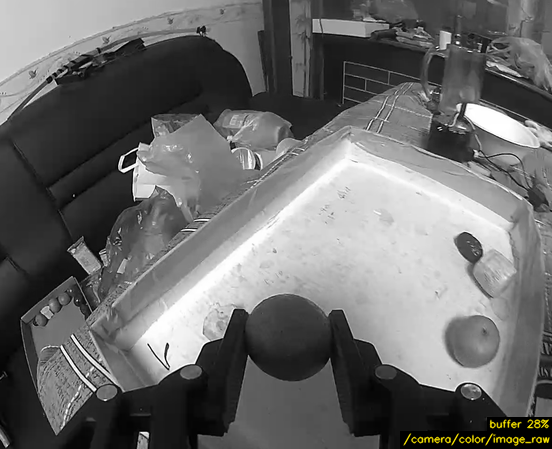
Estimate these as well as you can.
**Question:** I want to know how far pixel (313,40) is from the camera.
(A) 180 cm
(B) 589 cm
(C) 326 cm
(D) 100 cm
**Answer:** D

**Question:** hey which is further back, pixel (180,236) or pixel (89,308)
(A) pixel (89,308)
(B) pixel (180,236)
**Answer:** A

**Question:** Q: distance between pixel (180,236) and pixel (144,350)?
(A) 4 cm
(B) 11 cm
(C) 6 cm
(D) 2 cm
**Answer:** B

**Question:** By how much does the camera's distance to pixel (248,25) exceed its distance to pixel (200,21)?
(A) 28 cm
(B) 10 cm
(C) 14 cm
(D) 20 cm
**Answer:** D

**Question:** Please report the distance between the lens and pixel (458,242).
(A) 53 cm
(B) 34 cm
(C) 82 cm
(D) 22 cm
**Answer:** D

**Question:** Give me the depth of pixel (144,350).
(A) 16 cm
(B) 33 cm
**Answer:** A

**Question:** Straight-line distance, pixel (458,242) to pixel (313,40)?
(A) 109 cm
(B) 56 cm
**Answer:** A

